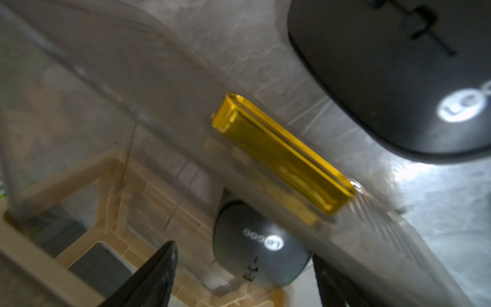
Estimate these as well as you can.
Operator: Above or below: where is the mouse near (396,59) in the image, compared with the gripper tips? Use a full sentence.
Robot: The mouse near (396,59) appears above the gripper tips in the image.
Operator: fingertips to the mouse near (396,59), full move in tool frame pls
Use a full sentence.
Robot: Using the gripper's own axes, the move from the fingertips to the mouse near (396,59) is 4.9 cm right, 8.8 cm up and 0.0 cm forward.
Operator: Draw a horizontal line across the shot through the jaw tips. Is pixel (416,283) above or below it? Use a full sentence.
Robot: In the shot, pixel (416,283) is below the jaw tips.
